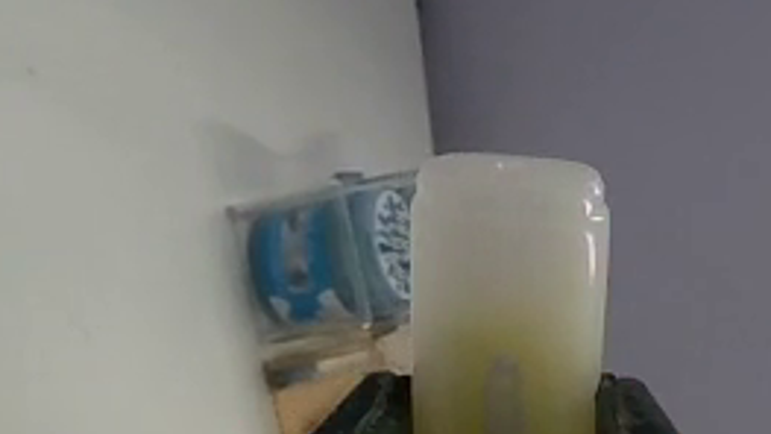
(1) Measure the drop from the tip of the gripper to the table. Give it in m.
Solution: 0.246
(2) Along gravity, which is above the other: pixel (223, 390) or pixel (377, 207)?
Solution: pixel (377, 207)
